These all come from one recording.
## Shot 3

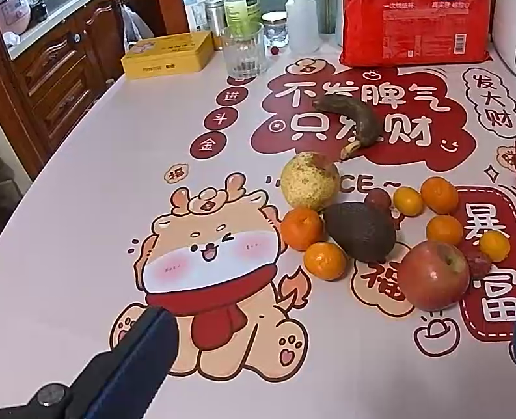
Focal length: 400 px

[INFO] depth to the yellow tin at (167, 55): 75.4 centimetres
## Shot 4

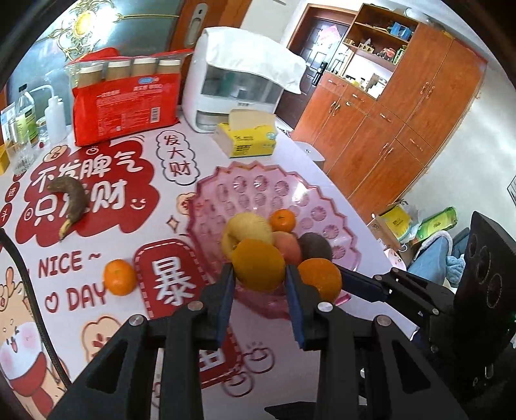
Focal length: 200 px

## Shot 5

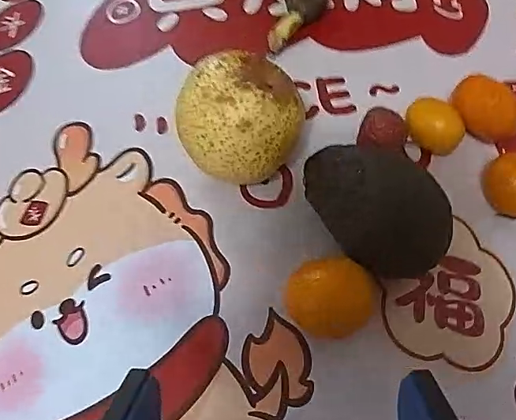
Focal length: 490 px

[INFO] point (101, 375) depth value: 22.4 centimetres
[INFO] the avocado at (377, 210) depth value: 20.9 centimetres
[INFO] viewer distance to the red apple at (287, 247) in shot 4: 25.9 centimetres
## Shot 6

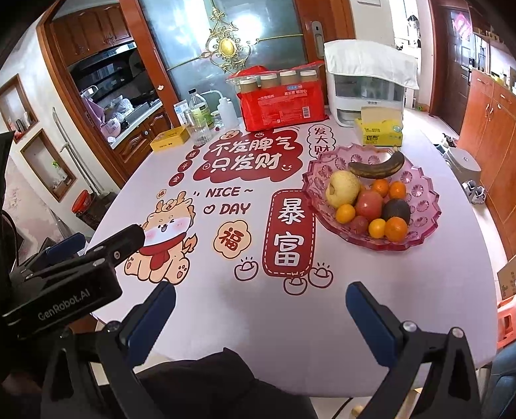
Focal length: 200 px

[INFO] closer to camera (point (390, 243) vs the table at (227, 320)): Point (390, 243)
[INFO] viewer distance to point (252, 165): 55.5 centimetres
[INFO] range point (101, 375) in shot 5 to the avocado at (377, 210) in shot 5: 15.6 centimetres
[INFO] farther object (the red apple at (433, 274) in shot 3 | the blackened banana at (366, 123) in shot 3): The blackened banana
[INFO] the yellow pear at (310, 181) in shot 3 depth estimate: 42.7 centimetres
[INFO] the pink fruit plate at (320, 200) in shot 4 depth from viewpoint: 36.9 centimetres
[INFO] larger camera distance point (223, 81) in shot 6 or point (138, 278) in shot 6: Point (223, 81) in shot 6
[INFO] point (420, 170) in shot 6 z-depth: 32.1 centimetres
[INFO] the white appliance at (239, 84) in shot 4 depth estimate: 41.6 centimetres
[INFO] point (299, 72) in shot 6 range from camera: 55.1 centimetres
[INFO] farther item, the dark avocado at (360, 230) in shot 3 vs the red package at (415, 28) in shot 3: The red package
